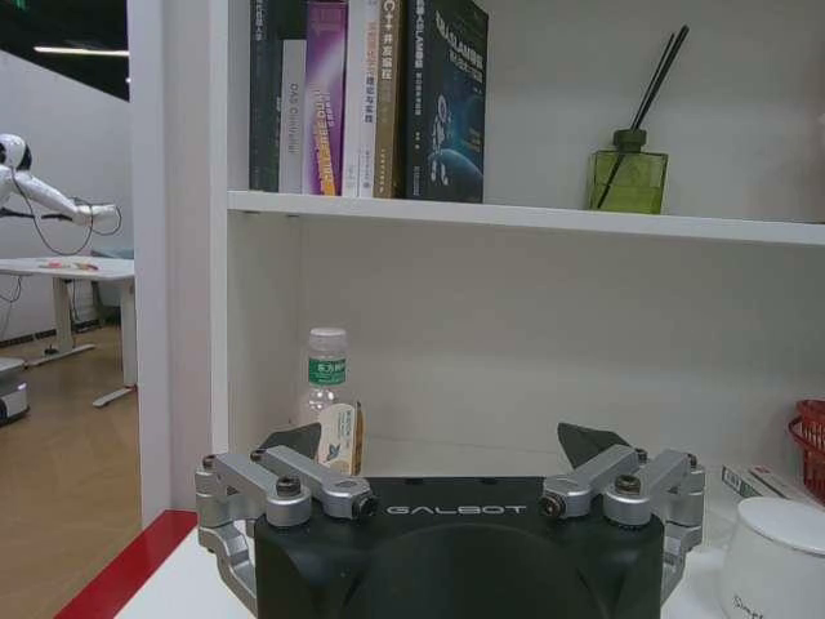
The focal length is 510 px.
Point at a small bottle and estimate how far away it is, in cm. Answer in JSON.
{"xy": [628, 174], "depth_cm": 62.7}
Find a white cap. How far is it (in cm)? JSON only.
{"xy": [325, 338], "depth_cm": 52.4}
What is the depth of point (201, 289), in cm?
74.8
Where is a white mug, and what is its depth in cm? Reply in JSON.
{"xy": [775, 561], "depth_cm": 38.7}
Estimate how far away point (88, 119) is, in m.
4.384
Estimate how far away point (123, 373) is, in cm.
328.8
